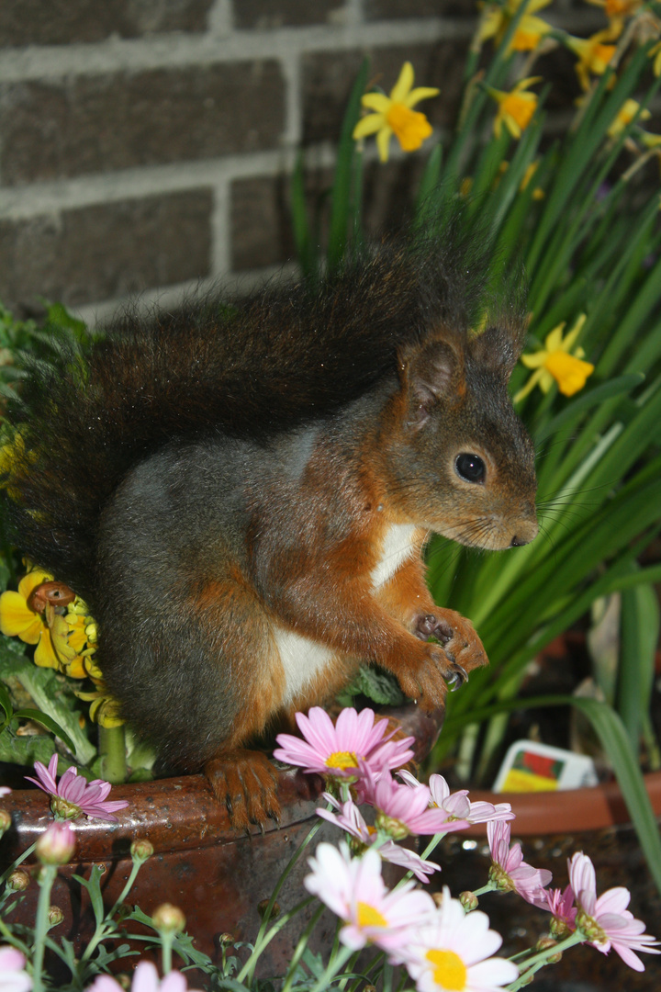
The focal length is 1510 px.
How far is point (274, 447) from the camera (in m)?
0.525
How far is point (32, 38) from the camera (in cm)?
74.9
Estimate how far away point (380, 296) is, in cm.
51.4
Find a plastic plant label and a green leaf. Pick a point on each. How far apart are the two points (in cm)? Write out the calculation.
Plastic plant label: pixel (543, 769), depth ≈ 78.0 cm
Green leaf: pixel (346, 177), depth ≈ 71.1 cm
Offset in the image plane ≈ 30.8 cm
Depth offset = 78.0 - 71.1 = 6.9 cm
Distance = √(offset in the image plane² + depth offset²) = √(30.8² + 6.9²) = 31.6 cm
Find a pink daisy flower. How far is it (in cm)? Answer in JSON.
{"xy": [343, 744], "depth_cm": 46.6}
